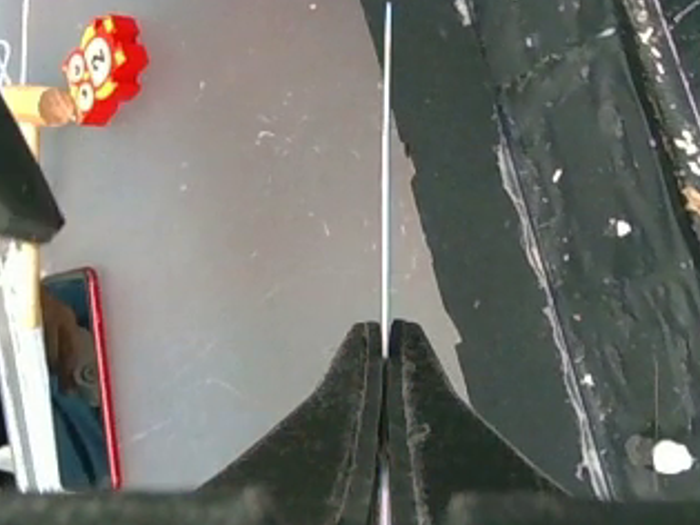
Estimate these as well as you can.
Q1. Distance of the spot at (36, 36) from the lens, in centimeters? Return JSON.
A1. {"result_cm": 66.1}

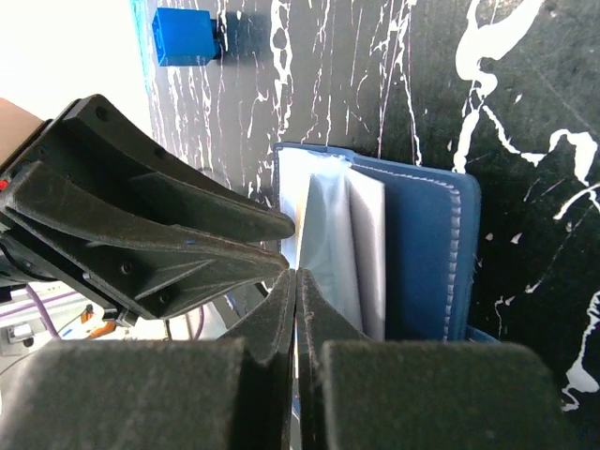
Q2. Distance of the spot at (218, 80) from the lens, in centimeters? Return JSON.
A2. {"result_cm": 30.0}

